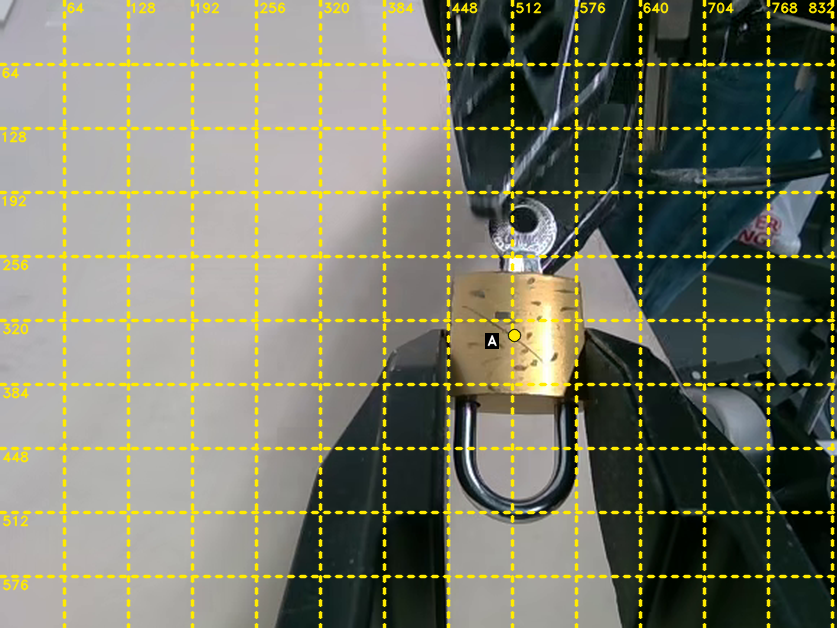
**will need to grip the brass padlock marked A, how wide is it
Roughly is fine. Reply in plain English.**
Around 0.02 m across.

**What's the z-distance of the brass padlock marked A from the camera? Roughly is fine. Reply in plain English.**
Approximately 0.09 m.

